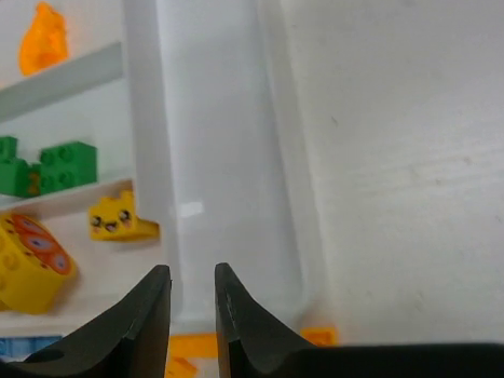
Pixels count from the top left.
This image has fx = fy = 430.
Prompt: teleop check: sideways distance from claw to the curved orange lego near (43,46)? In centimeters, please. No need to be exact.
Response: left: 11 cm

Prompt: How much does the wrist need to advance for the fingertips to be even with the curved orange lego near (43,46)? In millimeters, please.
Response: ~202 mm

